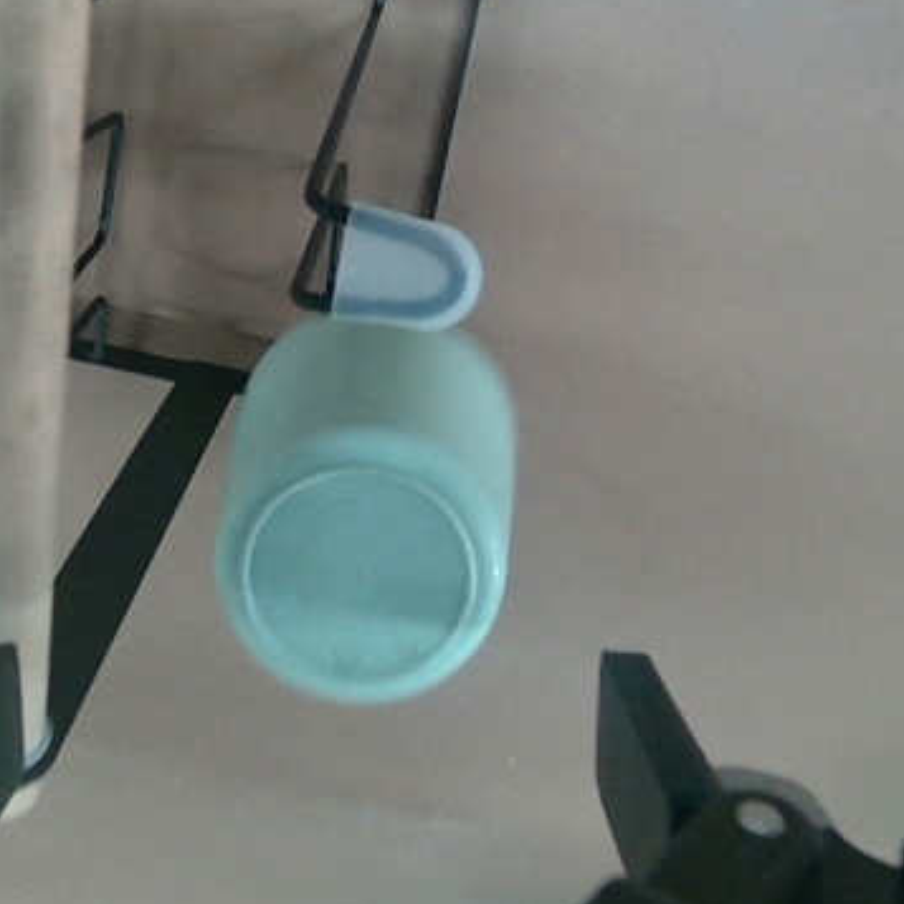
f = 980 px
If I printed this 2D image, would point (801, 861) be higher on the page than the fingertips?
Nope
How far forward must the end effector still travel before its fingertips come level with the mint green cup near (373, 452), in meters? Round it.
~0.03 meters
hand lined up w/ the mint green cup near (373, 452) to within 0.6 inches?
Nope
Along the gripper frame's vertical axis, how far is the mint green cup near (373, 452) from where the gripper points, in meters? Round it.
0.03 meters up
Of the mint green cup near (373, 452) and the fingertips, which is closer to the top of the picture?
The mint green cup near (373, 452)
